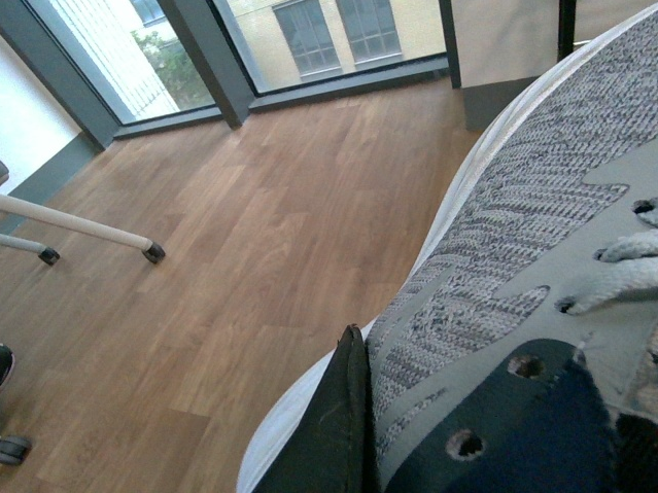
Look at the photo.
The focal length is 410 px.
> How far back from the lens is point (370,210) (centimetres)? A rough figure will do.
97 cm
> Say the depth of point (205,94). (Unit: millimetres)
1805 mm
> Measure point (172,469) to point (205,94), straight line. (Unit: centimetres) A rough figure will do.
156 cm
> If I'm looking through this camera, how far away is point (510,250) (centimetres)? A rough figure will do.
8 cm
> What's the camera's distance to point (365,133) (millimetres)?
1259 mm
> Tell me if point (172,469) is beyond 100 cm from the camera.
No
